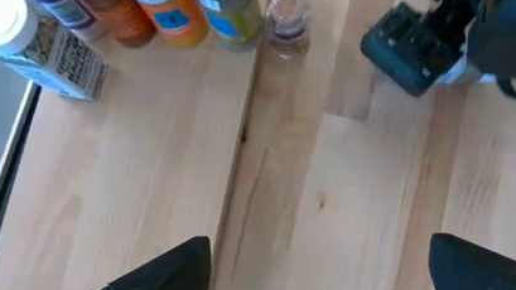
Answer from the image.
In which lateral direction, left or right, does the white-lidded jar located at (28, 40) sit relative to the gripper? left
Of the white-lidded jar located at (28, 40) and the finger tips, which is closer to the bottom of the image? the finger tips
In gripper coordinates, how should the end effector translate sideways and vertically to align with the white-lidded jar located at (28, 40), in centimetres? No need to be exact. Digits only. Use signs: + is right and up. -19, 5
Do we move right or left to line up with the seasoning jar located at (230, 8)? left
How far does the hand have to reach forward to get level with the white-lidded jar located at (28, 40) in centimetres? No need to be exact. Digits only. 20
